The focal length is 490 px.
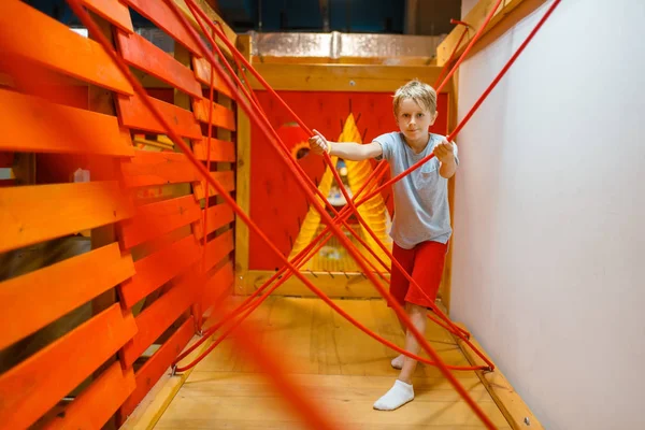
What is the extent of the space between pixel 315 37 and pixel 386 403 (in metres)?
2.90

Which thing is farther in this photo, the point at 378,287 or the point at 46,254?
the point at 46,254

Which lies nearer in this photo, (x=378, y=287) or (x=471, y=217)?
(x=378, y=287)

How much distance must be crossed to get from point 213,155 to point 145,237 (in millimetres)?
751

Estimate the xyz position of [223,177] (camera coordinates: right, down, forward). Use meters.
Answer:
(-0.44, -0.16, 2.18)

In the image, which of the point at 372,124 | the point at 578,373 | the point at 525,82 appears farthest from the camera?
the point at 372,124

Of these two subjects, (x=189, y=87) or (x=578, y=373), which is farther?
(x=189, y=87)

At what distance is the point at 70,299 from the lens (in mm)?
908

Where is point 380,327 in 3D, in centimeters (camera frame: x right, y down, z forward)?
(24, 47, 204)

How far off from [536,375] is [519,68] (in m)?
0.89

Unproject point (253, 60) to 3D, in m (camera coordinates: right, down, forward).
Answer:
(-0.35, -0.79, 2.51)

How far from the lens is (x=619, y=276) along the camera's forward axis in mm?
946

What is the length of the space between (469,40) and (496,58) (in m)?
0.28

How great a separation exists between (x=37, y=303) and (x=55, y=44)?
1.48 feet

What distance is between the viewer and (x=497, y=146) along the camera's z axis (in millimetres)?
1662

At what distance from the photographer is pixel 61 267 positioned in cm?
89

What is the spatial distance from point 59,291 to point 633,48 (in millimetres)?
1141

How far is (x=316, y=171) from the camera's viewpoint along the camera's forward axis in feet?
7.99

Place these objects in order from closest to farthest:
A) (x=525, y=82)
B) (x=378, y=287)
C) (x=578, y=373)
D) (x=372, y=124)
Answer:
(x=378, y=287), (x=578, y=373), (x=525, y=82), (x=372, y=124)

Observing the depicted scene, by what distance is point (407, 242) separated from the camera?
157cm

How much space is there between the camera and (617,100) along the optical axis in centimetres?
96

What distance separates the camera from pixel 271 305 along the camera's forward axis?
2.29 meters

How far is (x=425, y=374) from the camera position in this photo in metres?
1.61
